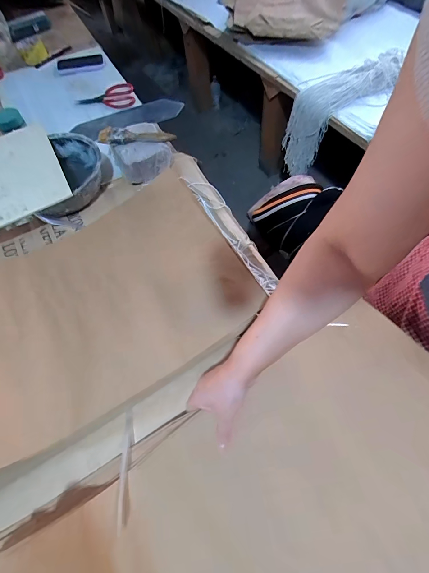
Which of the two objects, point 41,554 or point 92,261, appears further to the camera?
point 92,261

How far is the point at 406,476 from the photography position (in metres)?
0.352

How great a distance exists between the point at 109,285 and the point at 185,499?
35.6cm

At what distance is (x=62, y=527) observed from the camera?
1.109 feet

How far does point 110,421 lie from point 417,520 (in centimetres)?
42.4

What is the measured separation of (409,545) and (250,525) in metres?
0.178

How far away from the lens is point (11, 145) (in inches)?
27.74

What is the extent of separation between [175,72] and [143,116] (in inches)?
66.16

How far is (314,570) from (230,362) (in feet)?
0.824

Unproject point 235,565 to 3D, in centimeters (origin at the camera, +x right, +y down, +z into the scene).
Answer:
(2.5, 32.2, 33.9)

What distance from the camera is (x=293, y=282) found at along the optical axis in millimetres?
357

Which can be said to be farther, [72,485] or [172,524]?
[72,485]

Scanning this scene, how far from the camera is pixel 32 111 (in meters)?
1.011

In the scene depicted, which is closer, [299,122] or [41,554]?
[41,554]

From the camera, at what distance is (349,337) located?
424mm

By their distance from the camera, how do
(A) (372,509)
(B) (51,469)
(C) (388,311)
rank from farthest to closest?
(C) (388,311)
(B) (51,469)
(A) (372,509)

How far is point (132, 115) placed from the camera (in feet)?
2.877

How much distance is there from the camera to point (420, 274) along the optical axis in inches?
17.22

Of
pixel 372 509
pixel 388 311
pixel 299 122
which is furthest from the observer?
pixel 299 122

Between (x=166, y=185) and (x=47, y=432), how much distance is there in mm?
463

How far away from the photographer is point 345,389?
0.399 metres

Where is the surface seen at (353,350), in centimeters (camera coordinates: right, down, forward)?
(19.7, 9.0, 41.5)

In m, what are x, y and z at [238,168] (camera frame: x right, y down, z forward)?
(0.135, -0.673, 1.673)
